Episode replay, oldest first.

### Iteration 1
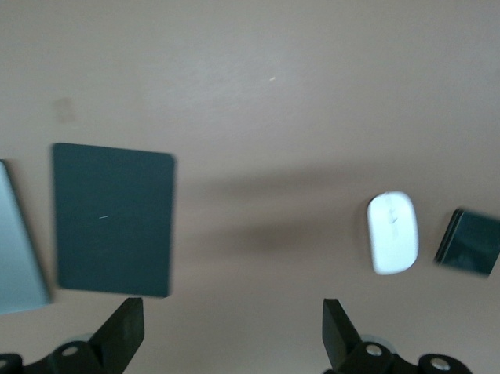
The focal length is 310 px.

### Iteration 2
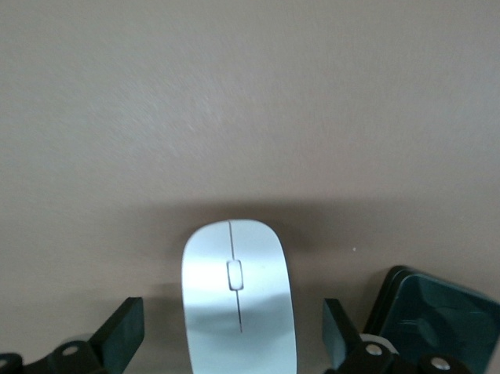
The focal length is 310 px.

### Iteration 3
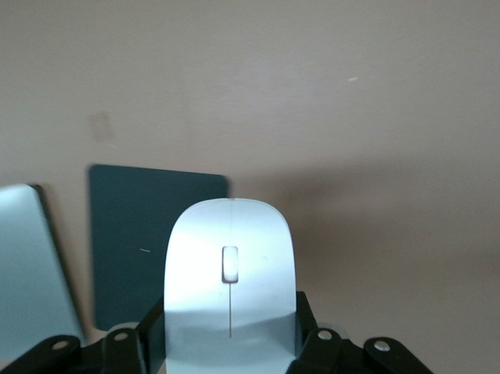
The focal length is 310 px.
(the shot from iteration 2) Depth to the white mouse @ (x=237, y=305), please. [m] 0.16 m, roughly.
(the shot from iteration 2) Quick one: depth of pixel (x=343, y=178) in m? It's roughly 0.18 m from the lens.

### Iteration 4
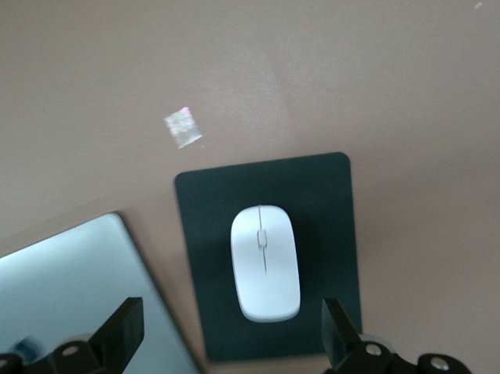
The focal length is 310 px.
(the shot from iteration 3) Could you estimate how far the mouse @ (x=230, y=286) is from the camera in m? The camera is 0.13 m from the mouse @ (x=230, y=286).
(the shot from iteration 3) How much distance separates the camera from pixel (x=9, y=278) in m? The depth is 0.36 m.
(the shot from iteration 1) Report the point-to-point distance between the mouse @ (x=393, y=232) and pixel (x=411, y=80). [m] That's roughly 0.19 m.
